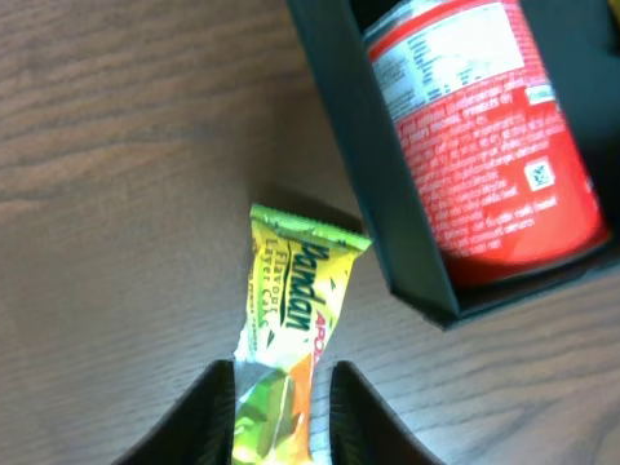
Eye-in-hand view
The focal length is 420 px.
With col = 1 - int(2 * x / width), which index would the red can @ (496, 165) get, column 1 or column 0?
column 0
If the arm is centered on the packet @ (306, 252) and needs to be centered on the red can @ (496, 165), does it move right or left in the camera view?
right
